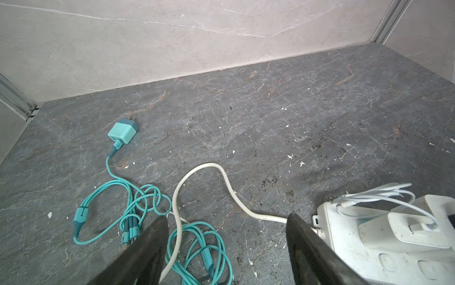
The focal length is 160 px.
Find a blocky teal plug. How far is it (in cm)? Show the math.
Position in the image: (122, 133)
Endpoints: (115, 124), (133, 137)
Size in the image = √((133 − 115)² + (137 − 124)²) = 22 px
Physical size ≈ 4.6 cm
Depth = focal length × physical size ÷ size in the image = 160 × 4.6 ÷ 22 = 33.5 cm
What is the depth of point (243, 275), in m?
0.215
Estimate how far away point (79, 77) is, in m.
0.461
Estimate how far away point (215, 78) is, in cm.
48.6
